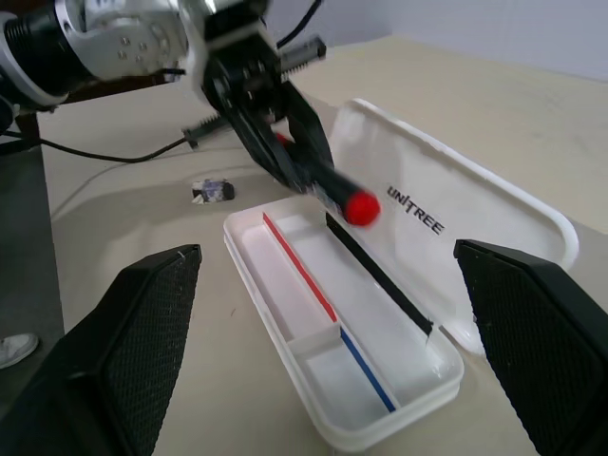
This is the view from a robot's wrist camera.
> Can you tell how far the spot at pixel [480, 287] is from the camera? Round it. Don't use digits.
nine centimetres
> Can you tell how far the spot at pixel [276, 56] is from the camera? Round it. Don't use digits.
twenty-three centimetres
> Can you tell how far the spot at pixel [436, 246] is from the camera? Round it. Don't use digits.
twenty-three centimetres
> Can you tell how far the spot at pixel [322, 435] is from the camera? Round it. Don't use digits.
nineteen centimetres
> Can you tell how far the spot at pixel [426, 244] is from the camera? Round it. Don't use digits.
twenty-four centimetres
> Can you tell how far the spot at pixel [338, 292] is from the camera? Round it. Don't use digits.
twenty-six centimetres
> Could you estimate how far the spot at pixel [76, 20] is from the camera? Round it. Don't use digits.
twenty-four centimetres
